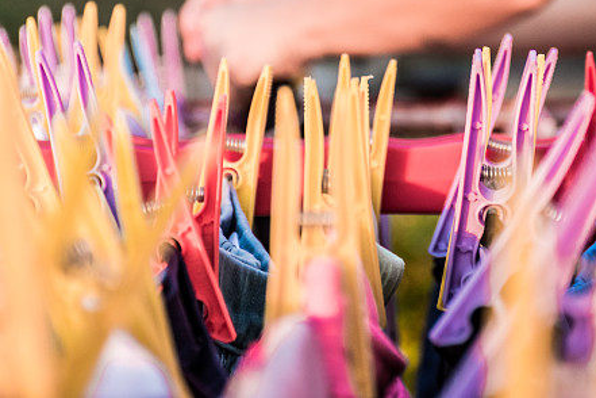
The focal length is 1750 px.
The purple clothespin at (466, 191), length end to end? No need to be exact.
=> 0.08m
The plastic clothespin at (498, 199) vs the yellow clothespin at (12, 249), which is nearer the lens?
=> The yellow clothespin
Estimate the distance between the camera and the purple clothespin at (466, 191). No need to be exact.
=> 0.55m
